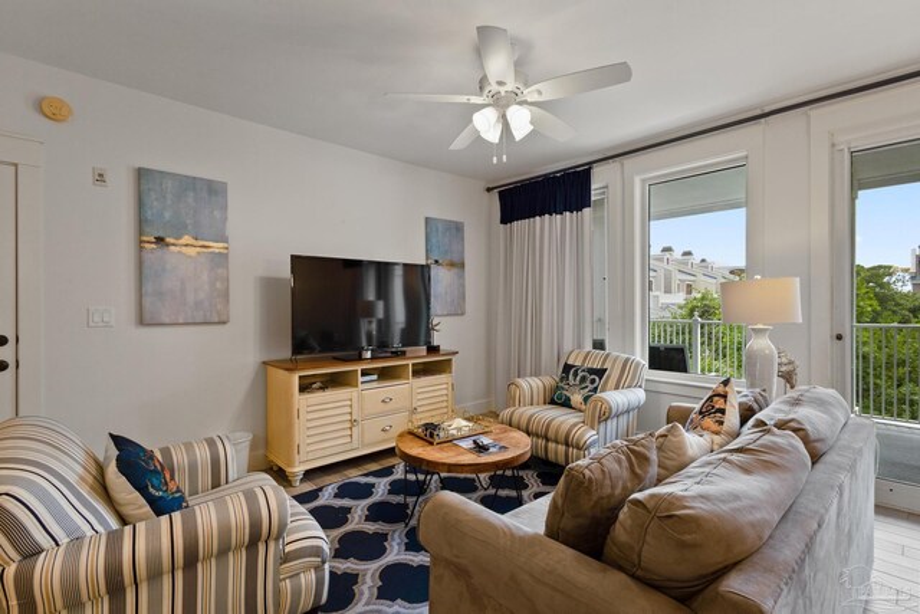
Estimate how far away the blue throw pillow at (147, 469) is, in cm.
144.9
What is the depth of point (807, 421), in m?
1.559
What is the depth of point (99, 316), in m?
2.625
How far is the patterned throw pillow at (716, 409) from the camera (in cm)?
171.9
